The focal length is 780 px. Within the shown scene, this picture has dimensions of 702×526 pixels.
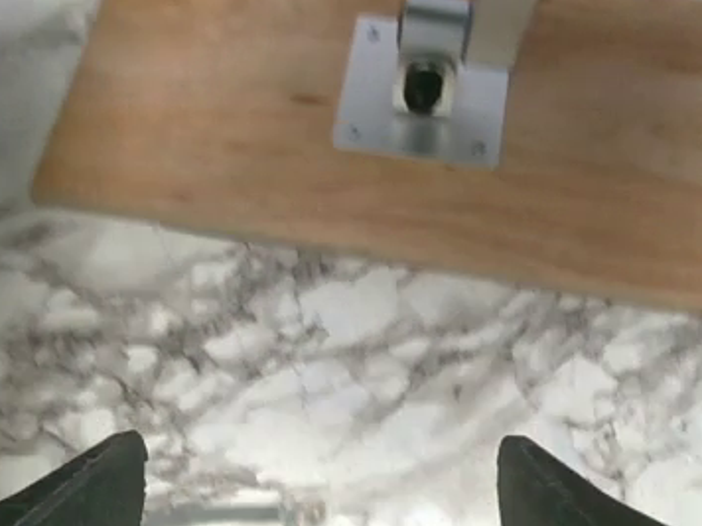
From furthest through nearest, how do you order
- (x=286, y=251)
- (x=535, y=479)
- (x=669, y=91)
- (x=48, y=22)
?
(x=48, y=22) > (x=669, y=91) > (x=286, y=251) > (x=535, y=479)

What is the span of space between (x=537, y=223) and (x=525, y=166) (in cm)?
3.8

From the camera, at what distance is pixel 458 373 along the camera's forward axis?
0.43 m

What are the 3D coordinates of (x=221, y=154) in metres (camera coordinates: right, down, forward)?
(-0.077, -0.064, 0.474)

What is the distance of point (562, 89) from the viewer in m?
0.49

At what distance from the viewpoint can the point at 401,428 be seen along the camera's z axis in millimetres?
412

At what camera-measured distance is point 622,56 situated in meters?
0.50

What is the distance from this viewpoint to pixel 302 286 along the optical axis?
0.45 metres

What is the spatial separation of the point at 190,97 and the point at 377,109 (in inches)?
4.57

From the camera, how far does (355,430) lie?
1.353 ft

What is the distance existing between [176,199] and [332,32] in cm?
15.1

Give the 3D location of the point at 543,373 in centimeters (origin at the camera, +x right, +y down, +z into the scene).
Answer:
(10.7, 6.2, 42.5)

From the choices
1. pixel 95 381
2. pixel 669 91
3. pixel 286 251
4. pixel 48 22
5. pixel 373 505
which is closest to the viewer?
pixel 373 505

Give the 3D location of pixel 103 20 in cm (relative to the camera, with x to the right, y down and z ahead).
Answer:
(-16.0, -15.5, 51.9)

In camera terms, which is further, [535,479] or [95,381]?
[95,381]

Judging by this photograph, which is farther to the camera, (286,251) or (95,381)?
(286,251)

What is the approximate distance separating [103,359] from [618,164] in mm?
321

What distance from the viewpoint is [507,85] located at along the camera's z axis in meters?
0.49

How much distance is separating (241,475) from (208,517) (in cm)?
2.7

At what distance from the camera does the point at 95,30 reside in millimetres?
515

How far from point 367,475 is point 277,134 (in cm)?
21.2

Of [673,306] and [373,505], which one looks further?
[673,306]

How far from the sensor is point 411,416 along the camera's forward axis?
416mm
